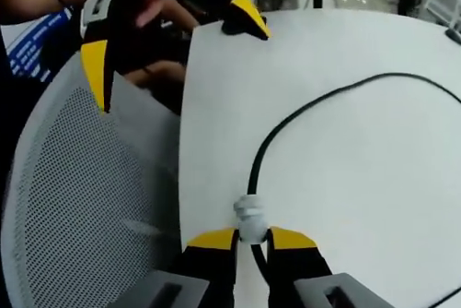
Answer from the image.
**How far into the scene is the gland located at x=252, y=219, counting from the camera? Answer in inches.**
4.4 in.

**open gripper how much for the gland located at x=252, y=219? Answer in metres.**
0.017 m.

